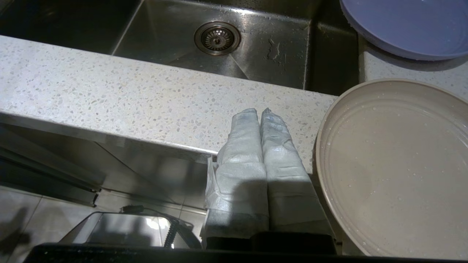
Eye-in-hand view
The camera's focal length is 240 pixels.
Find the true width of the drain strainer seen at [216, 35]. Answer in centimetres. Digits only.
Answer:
11.3
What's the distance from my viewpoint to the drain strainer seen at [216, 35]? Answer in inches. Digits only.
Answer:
23.2
